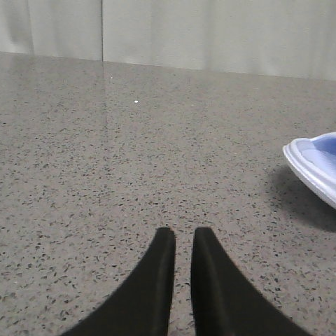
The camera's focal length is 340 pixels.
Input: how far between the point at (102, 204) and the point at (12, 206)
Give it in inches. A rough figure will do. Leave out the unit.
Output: 2
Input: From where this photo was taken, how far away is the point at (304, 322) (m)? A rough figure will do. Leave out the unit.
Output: 0.18
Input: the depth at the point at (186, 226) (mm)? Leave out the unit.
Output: 236
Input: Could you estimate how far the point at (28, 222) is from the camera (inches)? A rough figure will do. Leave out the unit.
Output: 9
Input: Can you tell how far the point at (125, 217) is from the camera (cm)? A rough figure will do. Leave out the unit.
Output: 24
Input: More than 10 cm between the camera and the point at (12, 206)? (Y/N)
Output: Y
